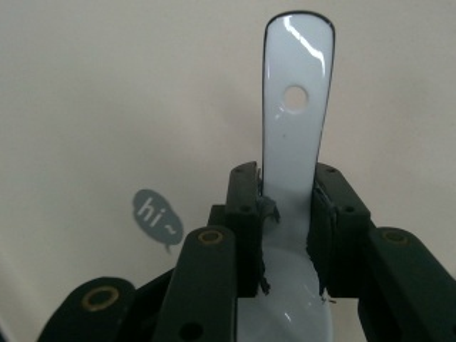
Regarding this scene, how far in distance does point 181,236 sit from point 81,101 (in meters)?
0.091

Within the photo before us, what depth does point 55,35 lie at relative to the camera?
0.182 m

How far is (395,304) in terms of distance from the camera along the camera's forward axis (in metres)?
0.054

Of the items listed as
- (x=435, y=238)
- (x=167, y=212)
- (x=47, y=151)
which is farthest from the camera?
(x=47, y=151)

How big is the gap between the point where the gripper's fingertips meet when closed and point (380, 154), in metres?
0.052

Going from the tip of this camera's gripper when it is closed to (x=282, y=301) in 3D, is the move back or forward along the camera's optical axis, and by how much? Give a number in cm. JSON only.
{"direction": "back", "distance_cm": 2.3}

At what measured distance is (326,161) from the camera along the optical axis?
134 mm

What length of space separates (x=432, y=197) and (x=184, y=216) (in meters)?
0.109

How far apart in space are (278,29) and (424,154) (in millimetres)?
89

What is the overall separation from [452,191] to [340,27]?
0.088 metres

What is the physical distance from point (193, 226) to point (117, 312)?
91 millimetres

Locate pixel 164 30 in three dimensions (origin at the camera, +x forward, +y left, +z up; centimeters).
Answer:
(16.4, 3.3, 7.3)

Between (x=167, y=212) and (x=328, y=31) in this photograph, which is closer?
(x=328, y=31)

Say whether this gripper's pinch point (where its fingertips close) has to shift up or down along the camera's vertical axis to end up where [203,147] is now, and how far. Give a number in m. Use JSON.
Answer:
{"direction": "up", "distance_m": 0.020}

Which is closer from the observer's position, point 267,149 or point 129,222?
point 267,149

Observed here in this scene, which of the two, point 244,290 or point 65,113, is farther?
point 65,113

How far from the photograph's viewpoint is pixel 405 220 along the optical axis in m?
0.123

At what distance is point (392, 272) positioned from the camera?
58 millimetres

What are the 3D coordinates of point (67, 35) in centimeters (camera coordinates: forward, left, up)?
(18.0, 8.9, 7.6)

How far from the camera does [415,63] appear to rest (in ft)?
0.423

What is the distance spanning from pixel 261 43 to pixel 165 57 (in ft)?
0.163

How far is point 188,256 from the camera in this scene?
0.216 feet

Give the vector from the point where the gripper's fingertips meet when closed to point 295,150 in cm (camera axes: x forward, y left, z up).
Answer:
(-2.6, 0.0, 1.4)

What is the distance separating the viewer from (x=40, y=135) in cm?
17.6

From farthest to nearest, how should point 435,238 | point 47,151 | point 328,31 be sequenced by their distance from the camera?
1. point 47,151
2. point 435,238
3. point 328,31

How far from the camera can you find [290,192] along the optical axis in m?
0.090

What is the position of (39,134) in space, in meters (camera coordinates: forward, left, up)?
(0.177, 0.102, 0.020)
